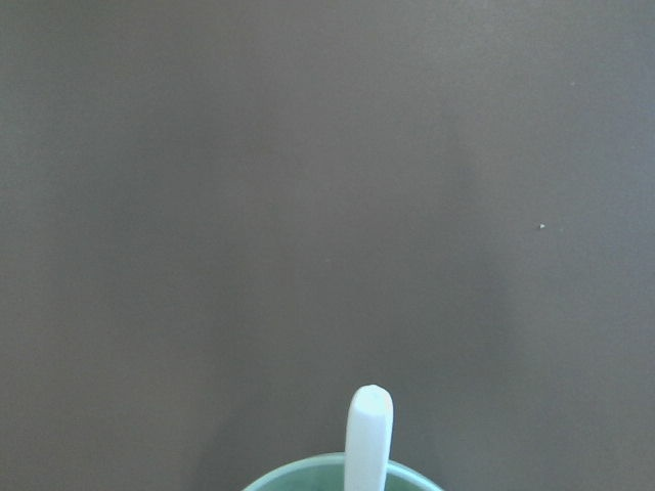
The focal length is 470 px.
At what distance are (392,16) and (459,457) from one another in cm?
24.0

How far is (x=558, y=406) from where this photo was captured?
0.229 metres

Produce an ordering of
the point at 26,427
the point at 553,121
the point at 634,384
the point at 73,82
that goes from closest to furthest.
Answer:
1. the point at 634,384
2. the point at 553,121
3. the point at 26,427
4. the point at 73,82

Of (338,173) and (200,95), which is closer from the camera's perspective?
(338,173)

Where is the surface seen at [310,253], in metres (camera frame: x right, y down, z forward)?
(-0.010, 0.005, 0.261)

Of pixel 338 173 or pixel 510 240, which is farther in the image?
pixel 338 173

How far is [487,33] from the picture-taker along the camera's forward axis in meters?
0.260

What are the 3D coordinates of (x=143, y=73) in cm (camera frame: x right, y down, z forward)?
(-11.5, -10.6, 29.3)

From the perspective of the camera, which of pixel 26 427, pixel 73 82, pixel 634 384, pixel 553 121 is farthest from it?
pixel 73 82

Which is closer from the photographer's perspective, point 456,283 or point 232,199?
point 456,283

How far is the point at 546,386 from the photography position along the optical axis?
23.1 centimetres

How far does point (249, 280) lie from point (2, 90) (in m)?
0.215

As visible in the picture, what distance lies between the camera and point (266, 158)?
0.893 ft

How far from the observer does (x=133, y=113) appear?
291 millimetres

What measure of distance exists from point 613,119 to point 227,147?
8.20 inches

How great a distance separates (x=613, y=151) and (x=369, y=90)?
0.131m

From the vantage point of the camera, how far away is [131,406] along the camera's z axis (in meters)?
0.267

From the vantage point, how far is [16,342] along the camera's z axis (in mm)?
285

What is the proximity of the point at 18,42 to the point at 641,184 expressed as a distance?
0.385 meters

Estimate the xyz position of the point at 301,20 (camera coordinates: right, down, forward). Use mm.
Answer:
(-16, -132, 280)

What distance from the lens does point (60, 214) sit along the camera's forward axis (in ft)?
0.954

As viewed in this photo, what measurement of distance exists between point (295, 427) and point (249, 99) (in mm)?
186

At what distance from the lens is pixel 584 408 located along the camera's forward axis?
22.7 cm
